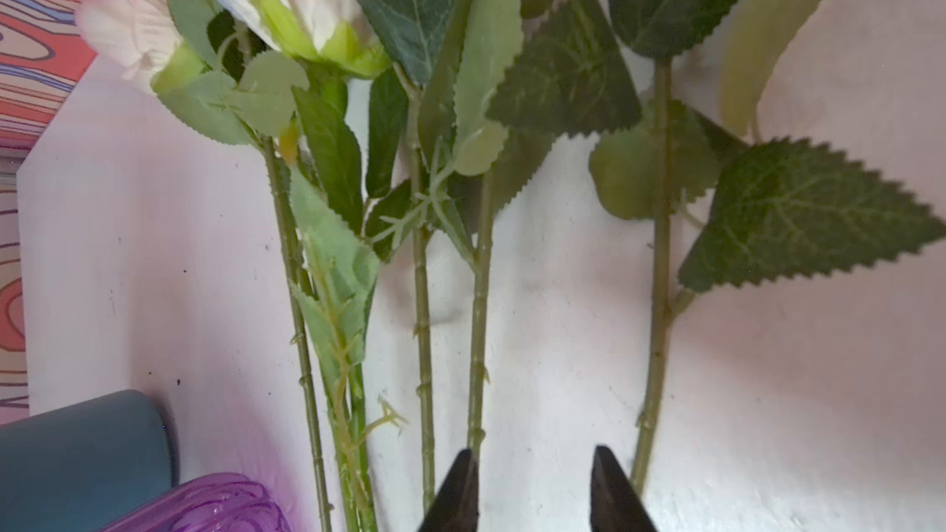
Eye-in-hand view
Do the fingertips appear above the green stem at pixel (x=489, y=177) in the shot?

no

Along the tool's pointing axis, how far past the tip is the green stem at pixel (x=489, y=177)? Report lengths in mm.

50

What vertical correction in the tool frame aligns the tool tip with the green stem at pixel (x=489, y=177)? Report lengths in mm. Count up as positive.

+47

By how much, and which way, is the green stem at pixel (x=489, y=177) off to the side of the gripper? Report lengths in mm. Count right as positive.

-9

